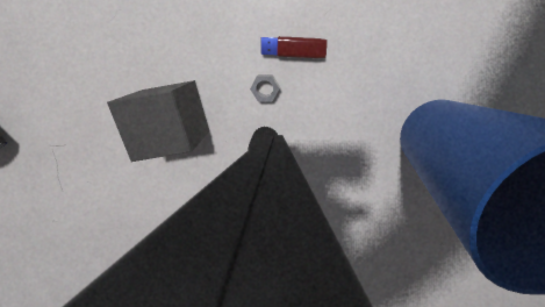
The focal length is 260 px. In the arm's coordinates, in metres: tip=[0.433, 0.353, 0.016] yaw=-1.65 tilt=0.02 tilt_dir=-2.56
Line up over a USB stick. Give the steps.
USB stick: at (294, 47)
Where the gripper would land: (280, 108)
Error right in the image ~ 0.011 m
Error up in the image ~ 0.049 m
Image right, in the arm's axes = (cos(yaw), sin(yaw)) = (cos(-1.65), sin(-1.65)) = (-0.079, -0.997)
Image up, in the arm's axes = (-sin(yaw), cos(yaw)) = (0.997, -0.079)
Move = error right * image right + error up * image up = 0.011 * (-0.079, -0.997) + 0.049 * (0.997, -0.079) = (0.048, -0.015) m
Target = tip + move = (0.433, 0.353) + (0.048, -0.015) = (0.481, 0.338) m
Length of the move = sqrt(0.048**2 + (-0.015)**2) = 0.050 m
Lined up before the move (within 0.02 m)? 0.050 >= 0.02, so no
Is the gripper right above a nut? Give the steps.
Nut: at (265, 95)
Where the gripper would land: (280, 108)
Error right in the image ~ -0.011 m
Error up in the image ~ 0.012 m
Image right, in the arm's axes = (cos(yaw), sin(yaw)) = (cos(-1.65), sin(-1.65)) = (-0.079, -0.997)
Image up, in the arm's axes = (-sin(yaw), cos(yaw)) = (0.997, -0.079)
Move = error right * image right + error up * image up = -0.011 * (-0.079, -0.997) + 0.012 * (0.997, -0.079) = (0.013, 0.010) m
Target = tip + move = (0.433, 0.353) + (0.013, 0.010) = (0.446, 0.363) m
Length of the move = sqrt(0.013**2 + 0.010**2) = 0.016 m
Lined up (within 0.02 m)? 0.016 < 0.02, so yes
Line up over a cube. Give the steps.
Cube: at (160, 121)
Where the gripper would land: (280, 108)
Error right in the image ~ -0.074 m
Error up in the image ~ 0.003 m
Image right, in the arm's axes = (cos(yaw), sin(yaw)) = (cos(-1.65), sin(-1.65)) = (-0.079, -0.997)
Image up, in the arm's axes = (-sin(yaw), cos(yaw)) = (0.997, -0.079)
Move = error right * image right + error up * image up = -0.074 * (-0.079, -0.997) + 0.003 * (0.997, -0.079) = (0.009, 0.074) m
Target = tip + move = (0.433, 0.353) + (0.009, 0.074) = (0.442, 0.427) m
Length of the move = sqrt(0.009**2 + 0.074**2) = 0.075 m
Lined up before the move (within 0.02 m)? 0.075 >= 0.02, so no
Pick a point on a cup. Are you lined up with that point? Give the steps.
Cup: at (536, 206)
Where the gripper would land: (280, 108)
Error right in the image ~ 0.160 m
Error up in the image ~ -0.041 m
Image right, in the arm's axes = (cos(yaw), sin(yaw)) = (cos(-1.65), sin(-1.65)) = (-0.079, -0.997)
Image up, in the arm's axes = (-sin(yaw), cos(yaw)) = (0.997, -0.079)
Move = error right * image right + error up * image up = 0.160 * (-0.079, -0.997) + (-0.041) * (0.997, -0.079) = (-0.054, -0.156) m
Target = tip + move = (0.433, 0.353) + (-0.054, -0.156) = (0.379, 0.197) m
Length of the move = sqrt((-0.054)**2 + (-0.156)**2) = 0.165 m
Lined up (within 0.02 m)? 0.165 >= 0.02, so no
